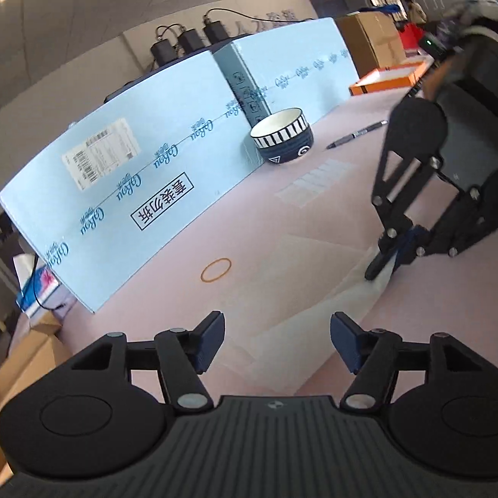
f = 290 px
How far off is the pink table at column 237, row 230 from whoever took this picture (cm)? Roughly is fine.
42 cm
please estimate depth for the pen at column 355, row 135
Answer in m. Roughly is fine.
0.51 m
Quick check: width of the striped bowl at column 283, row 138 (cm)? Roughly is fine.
11 cm
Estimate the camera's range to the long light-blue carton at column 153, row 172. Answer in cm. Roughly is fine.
47 cm
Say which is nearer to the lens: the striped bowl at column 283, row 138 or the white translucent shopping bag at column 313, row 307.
The white translucent shopping bag
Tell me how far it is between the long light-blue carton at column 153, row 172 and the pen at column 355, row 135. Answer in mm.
385 mm
